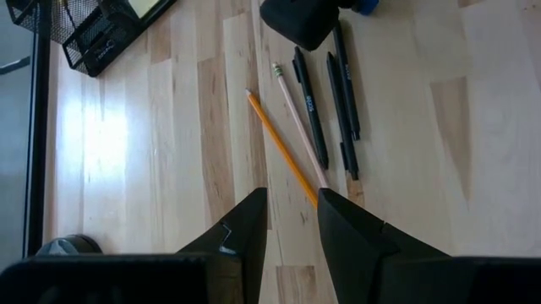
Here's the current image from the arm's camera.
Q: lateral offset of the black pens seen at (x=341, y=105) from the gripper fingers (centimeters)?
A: 6.3 to the right
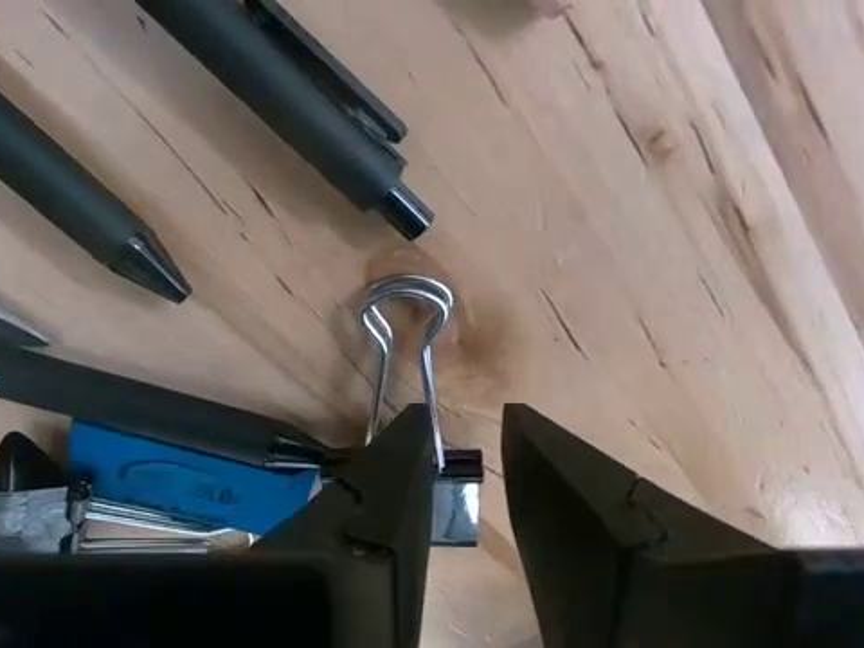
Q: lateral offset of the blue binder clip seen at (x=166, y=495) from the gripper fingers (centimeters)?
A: 6.5 to the left
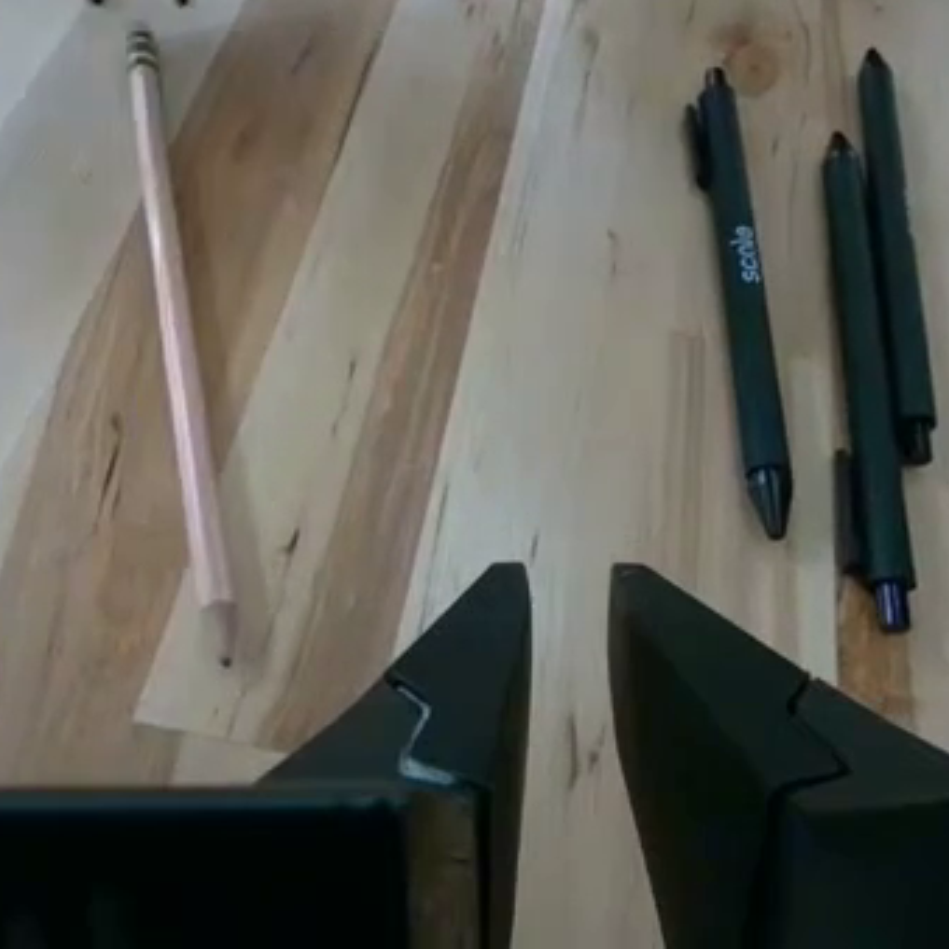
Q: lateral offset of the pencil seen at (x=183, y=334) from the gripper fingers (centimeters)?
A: 8.3 to the left
